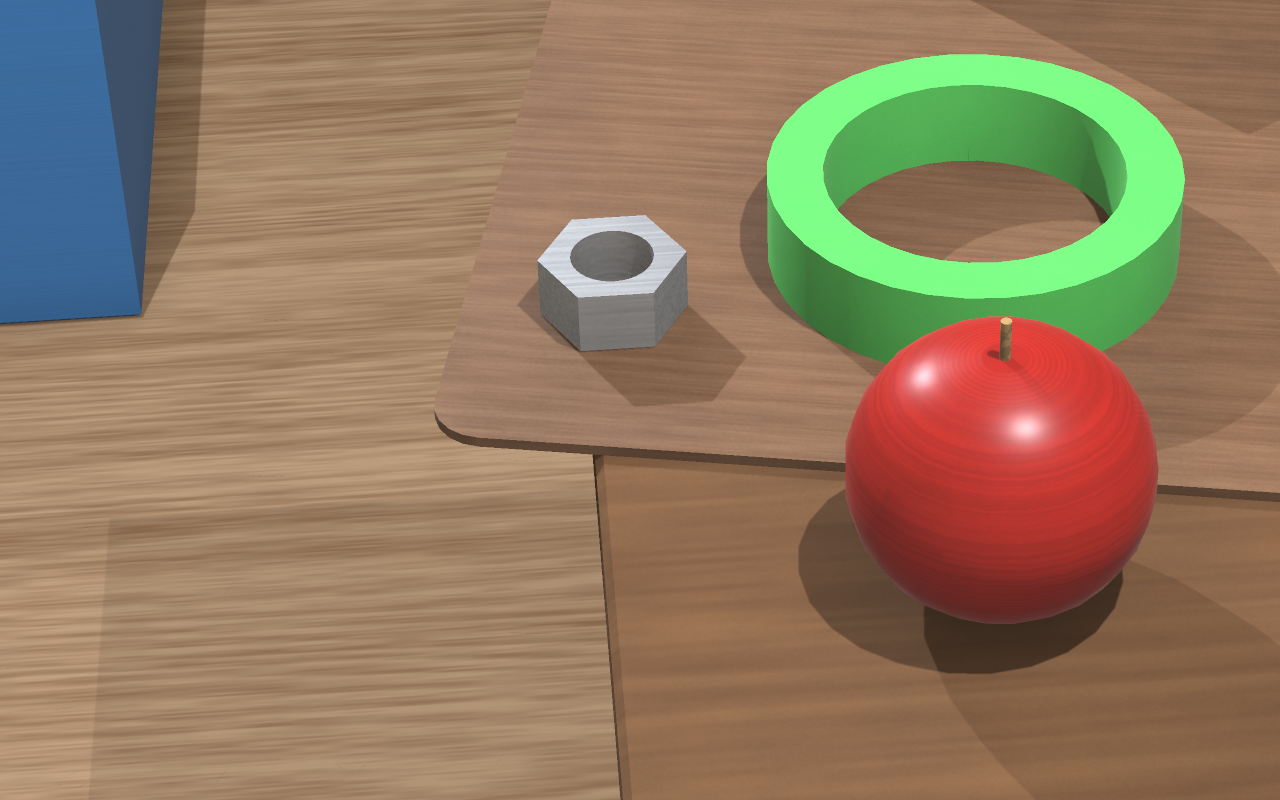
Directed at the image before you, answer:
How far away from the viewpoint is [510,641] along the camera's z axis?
6.747 ft

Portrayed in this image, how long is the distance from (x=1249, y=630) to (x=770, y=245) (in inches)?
6.69

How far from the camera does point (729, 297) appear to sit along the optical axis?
0.93 m

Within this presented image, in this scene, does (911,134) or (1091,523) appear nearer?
(1091,523)

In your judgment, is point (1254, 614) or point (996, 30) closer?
point (1254, 614)

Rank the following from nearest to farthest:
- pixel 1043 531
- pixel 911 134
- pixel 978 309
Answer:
1. pixel 1043 531
2. pixel 978 309
3. pixel 911 134

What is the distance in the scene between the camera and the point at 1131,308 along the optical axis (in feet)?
2.96

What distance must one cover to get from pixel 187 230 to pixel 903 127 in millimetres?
1452

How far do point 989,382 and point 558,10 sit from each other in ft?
0.89

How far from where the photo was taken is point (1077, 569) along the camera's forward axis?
0.80m

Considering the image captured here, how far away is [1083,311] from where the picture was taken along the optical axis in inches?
35.14

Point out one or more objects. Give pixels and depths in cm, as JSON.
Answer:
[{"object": "nut", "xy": [613, 283], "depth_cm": 90.4}]

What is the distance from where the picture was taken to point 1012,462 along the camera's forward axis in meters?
0.79

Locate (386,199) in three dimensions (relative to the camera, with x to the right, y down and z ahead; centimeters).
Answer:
(-16.4, -13.0, 238.3)

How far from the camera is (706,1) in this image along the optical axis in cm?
103.0

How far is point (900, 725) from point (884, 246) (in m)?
0.14

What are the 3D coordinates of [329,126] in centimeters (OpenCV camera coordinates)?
(-20.6, -18.2, 244.9)

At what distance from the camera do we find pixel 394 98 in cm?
247.2
